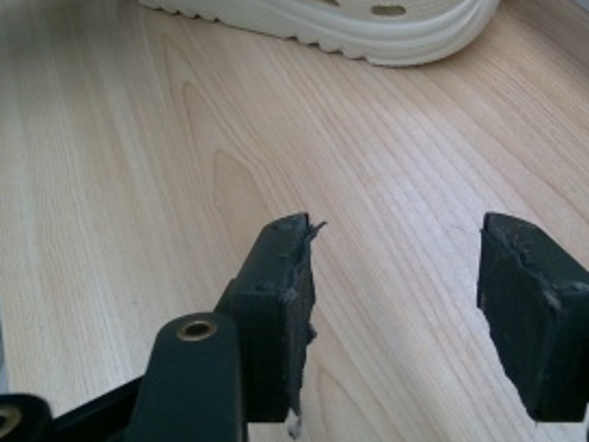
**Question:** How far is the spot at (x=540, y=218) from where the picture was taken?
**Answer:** 0.189 m.

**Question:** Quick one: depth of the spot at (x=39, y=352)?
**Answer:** 0.228 m.

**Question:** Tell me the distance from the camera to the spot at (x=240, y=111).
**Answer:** 0.265 m.

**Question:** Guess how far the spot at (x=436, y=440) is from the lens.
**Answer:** 0.162 m.

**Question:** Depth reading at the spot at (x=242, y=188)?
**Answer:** 0.239 m.

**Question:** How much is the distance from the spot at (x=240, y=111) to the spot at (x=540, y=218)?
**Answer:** 0.165 m.

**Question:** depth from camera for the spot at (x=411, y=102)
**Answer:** 0.236 m.

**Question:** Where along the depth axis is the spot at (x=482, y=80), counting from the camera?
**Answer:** 0.230 m.

